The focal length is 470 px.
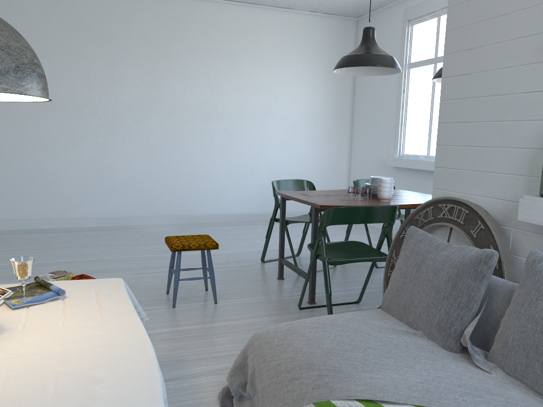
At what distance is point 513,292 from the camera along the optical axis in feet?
6.92

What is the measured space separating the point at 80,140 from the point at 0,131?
1.08 metres

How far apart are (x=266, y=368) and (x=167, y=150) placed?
600 cm

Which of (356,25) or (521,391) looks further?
(356,25)

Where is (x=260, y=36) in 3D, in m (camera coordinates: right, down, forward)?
(-0.18, -2.97, 7.97)

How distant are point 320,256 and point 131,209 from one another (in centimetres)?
478

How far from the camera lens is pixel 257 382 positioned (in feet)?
7.54

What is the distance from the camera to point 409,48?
7232mm

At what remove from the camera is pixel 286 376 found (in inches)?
82.1

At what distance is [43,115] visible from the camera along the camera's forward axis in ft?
23.0

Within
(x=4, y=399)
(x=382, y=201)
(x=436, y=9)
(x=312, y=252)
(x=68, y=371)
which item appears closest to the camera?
(x=4, y=399)

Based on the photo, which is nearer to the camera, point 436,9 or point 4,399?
point 4,399

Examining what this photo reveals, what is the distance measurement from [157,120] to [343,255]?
4890 mm

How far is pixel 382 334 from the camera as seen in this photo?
2266 millimetres

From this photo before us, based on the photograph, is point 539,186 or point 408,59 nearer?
point 539,186

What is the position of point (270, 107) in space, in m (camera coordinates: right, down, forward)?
(-0.02, -1.82, 8.22)

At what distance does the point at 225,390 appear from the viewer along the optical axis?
8.51 ft

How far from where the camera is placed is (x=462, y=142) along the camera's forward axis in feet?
9.78

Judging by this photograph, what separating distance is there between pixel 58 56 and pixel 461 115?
242 inches

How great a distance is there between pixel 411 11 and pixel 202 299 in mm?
5454

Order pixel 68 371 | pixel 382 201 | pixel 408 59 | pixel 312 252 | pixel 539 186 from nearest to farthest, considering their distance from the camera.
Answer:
1. pixel 68 371
2. pixel 539 186
3. pixel 312 252
4. pixel 382 201
5. pixel 408 59

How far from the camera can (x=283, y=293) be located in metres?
4.53

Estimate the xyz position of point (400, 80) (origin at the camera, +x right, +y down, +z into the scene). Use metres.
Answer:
(2.02, -2.07, 7.39)
